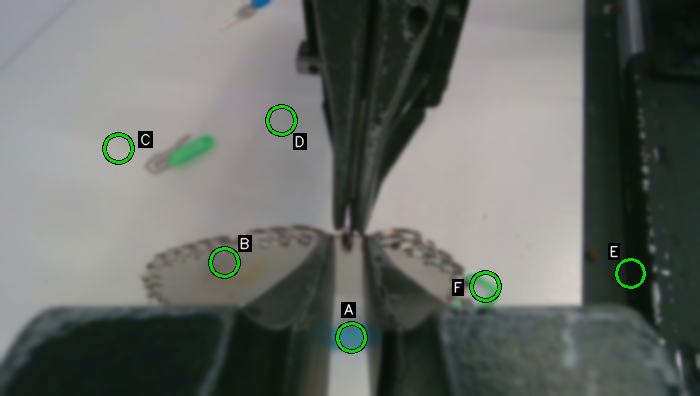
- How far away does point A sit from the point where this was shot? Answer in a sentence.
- From where the picture was taken, point A is about 24.5 cm away.
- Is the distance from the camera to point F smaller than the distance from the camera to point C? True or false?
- True.
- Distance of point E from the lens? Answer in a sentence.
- Measured from the camera, point E is 25.0 cm away.
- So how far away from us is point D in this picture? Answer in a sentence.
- The distance between the lens and point D is 35.9 cm.
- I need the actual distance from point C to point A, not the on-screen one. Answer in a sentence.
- The segment joining point C and point A has a length of 31.0 cm.
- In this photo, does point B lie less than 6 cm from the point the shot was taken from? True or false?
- False.
